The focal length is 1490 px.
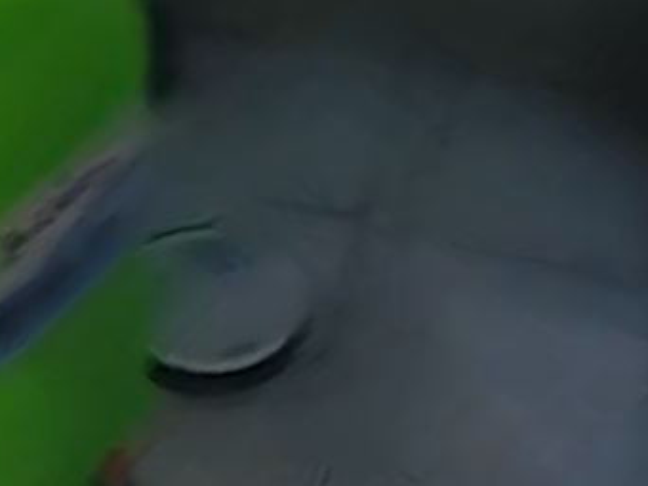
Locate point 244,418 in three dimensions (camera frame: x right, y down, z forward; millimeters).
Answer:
(-45, 99, 837)

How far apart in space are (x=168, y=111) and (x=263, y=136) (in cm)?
7.9

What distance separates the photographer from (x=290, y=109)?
118.2 cm

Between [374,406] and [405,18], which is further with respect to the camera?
[405,18]

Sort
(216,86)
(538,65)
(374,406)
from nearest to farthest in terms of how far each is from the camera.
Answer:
(374,406) < (538,65) < (216,86)

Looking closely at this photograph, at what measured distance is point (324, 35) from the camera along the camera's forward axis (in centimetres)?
112.0

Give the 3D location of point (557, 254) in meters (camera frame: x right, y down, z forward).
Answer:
(0.148, 0.008, 0.963)

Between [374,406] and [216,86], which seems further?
[216,86]

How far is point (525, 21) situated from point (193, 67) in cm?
26.8

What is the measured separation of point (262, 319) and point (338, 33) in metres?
0.32

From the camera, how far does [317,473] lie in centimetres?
83.5

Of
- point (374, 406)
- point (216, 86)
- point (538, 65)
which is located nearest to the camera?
point (374, 406)

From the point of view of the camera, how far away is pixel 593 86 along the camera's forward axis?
107.2 centimetres

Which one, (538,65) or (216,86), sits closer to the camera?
(538,65)

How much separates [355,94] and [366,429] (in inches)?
14.78

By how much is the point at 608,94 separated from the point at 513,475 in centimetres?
33.2

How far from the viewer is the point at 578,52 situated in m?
1.05

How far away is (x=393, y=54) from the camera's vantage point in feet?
3.67

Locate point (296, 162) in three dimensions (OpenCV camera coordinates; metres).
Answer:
(-0.023, -0.064, 1.210)

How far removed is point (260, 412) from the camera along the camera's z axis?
843 mm

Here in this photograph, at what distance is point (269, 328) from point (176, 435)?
9.1 centimetres

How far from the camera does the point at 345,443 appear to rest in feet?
2.77

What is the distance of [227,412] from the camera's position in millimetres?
836
